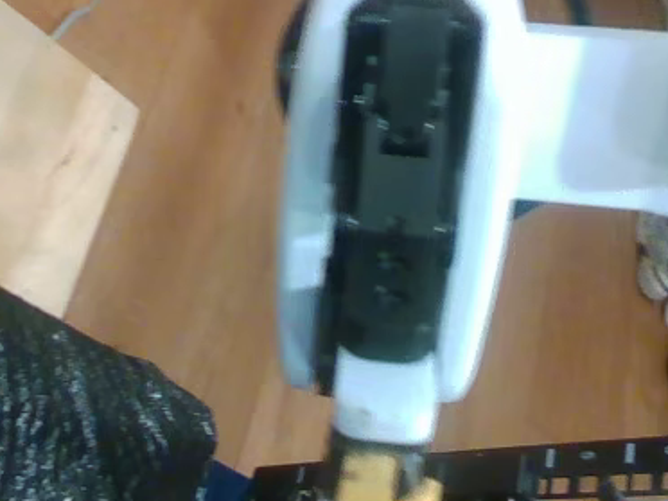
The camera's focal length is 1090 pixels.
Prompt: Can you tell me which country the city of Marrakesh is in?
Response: Morocco

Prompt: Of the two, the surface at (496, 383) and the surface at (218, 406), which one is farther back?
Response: The surface at (496, 383)

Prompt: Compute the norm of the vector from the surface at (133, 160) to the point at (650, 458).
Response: 4.6 ft

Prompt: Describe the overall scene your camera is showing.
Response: A white and black device fills the middle of the view, slightly blurred, with a white panel extending to the right. Behind it is a brown wood surface, with a paler wooden piece at the upper left and dark speckled fabric below that. A black strip with rectangular slots runs along the bottom right.

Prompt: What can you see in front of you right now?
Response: I can see a blurry white and black device, a black strip with slots, a pale wooden board, some dark speckled fabric and a brown wood surface.

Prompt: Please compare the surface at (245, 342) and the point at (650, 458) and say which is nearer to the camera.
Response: The point at (650, 458)

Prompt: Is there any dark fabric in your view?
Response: Yes, at the lower left.

